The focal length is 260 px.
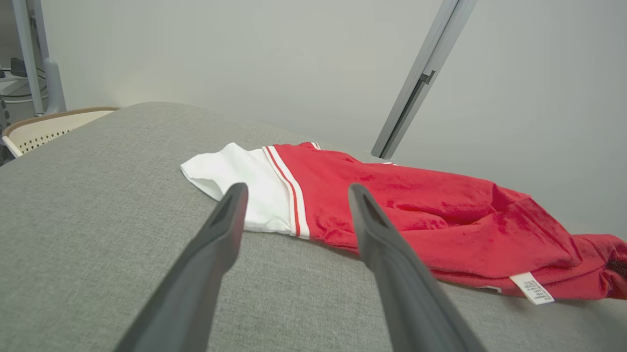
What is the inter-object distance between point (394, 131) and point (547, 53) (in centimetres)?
39.3

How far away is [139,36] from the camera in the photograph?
2.209ft

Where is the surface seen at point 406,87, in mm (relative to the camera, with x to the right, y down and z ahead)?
(243, -233, 690)

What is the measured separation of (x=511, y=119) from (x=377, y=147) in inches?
14.05

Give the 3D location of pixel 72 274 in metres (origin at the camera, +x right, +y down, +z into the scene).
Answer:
(-0.167, 0.069, 0.173)

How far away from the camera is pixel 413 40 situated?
628 millimetres

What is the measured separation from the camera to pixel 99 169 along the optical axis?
0.855 feet

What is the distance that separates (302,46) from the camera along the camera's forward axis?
0.656 metres

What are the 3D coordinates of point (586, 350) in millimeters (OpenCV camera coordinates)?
(257, 165, 236)

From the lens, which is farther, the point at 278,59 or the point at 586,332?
the point at 278,59

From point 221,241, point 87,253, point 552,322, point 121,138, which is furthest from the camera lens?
point 121,138

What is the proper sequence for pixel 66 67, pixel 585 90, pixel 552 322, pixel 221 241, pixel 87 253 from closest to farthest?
pixel 221 241 < pixel 87 253 < pixel 552 322 < pixel 585 90 < pixel 66 67

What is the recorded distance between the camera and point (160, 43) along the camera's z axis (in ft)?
2.227

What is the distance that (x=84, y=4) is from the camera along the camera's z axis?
2.096ft

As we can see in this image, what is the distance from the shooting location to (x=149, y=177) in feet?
0.875

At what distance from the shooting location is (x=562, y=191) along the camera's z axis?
79.0 cm

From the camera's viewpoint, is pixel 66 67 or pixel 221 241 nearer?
pixel 221 241

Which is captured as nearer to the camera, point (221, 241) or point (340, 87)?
point (221, 241)

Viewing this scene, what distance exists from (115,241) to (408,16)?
0.694 metres

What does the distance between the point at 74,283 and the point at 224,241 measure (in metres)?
0.173

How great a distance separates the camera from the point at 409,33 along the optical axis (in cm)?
62.0

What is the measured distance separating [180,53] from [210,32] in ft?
0.357

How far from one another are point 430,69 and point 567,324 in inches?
23.06
